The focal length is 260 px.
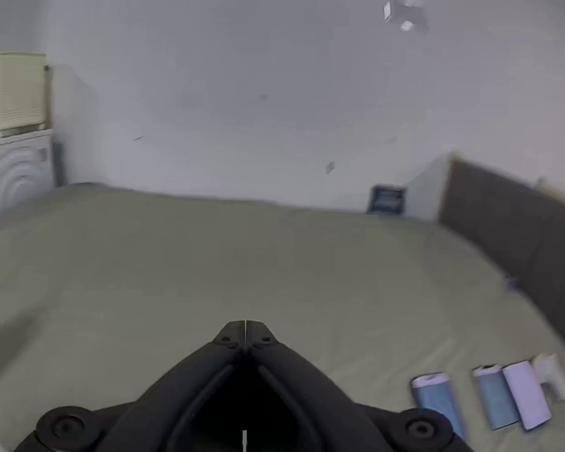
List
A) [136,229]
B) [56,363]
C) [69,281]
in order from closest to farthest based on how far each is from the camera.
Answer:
[56,363] → [69,281] → [136,229]

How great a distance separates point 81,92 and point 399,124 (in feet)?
5.61

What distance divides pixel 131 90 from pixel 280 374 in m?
1.43

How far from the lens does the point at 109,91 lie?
3.379 ft

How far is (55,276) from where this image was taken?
45.4 centimetres

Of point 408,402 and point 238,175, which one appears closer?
point 408,402

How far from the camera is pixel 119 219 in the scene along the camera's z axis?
799 mm

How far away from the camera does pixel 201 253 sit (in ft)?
2.21

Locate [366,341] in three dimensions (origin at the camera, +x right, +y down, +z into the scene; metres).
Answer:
(0.162, 0.216, 0.442)

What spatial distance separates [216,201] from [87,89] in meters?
1.03

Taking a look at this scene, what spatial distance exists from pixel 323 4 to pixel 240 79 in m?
0.53

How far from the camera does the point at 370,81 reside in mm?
1000

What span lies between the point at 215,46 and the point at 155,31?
1.134 feet

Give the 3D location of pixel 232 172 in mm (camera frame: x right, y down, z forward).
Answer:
(-234, -253, 1178)

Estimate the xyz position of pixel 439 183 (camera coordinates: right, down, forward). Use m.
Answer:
(0.802, -0.202, 1.154)

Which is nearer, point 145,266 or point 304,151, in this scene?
point 145,266

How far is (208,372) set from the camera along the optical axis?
71 millimetres

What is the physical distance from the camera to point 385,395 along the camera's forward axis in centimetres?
33.6

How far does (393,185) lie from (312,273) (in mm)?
768

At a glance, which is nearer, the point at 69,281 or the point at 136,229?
the point at 69,281

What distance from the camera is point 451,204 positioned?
1.02 meters

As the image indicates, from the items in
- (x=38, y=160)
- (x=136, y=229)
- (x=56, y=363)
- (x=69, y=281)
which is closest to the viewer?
(x=56, y=363)

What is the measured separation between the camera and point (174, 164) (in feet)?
3.85
